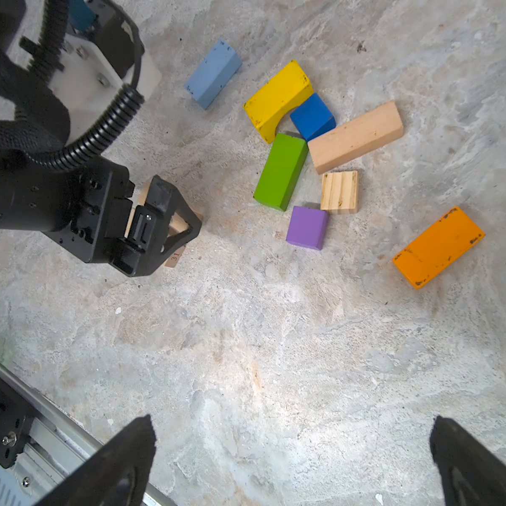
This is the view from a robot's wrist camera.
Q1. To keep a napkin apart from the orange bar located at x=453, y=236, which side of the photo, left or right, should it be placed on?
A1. left

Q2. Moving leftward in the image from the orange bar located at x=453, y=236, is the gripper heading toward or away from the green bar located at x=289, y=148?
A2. toward

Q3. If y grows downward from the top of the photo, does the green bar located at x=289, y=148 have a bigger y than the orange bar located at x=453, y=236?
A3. no

